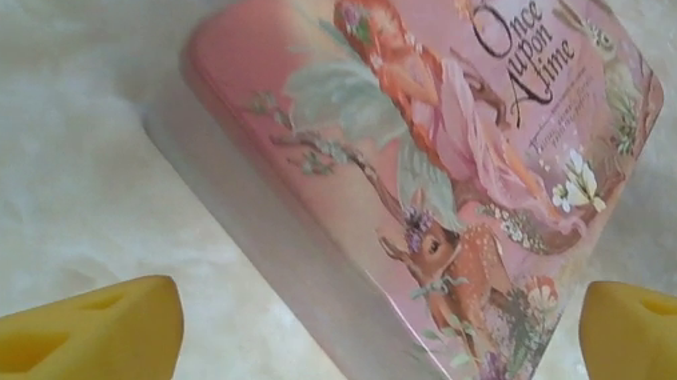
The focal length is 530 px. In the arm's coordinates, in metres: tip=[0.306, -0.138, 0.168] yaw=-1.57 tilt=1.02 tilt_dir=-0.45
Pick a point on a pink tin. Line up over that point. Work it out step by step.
Pink tin: at (426, 98)
Spot straight below the gripper: (155, 324)
Offset right in the image ≈ 0.069 m
Offset up in the image ≈ 0.087 m
Image right, in the arm's axes = (cos(yaw), sin(yaw)) = (cos(-1.57), sin(-1.57)) = (0.001, -1.000)
Image up, in the arm's axes = (-sin(yaw), cos(yaw)) = (1.000, 0.001)
Move = offset right × image right + offset up × image up = 0.069 × (0.001, -1.000) + 0.087 × (1.000, 0.001) = (0.087, -0.069) m
Goal = tip + move = (0.306, -0.138) + (0.087, -0.069) = (0.393, -0.207) m
Distance to move = √(0.087² + (-0.069)²) = 0.111 m
Lined up already (within 0.02 m)? 0.111 ≥ 0.02, so no
